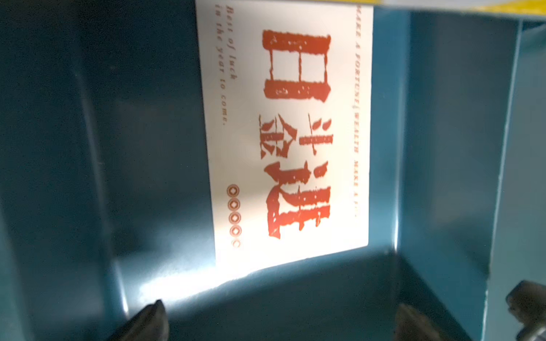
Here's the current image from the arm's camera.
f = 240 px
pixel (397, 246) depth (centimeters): 17.1
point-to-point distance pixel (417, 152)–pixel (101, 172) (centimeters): 17.5
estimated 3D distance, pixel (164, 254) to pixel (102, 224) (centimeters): 2.9
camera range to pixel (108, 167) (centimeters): 11.0
